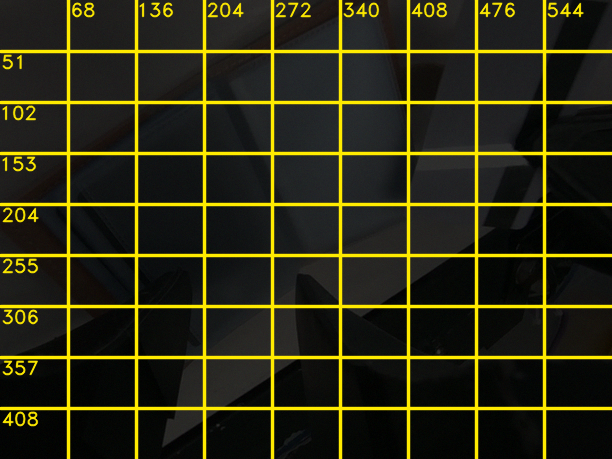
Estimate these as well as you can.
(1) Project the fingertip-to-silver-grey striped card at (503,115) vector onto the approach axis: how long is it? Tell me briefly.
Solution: 5 centimeters more.
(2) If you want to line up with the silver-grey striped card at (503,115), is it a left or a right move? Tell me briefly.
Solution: Right, I think.
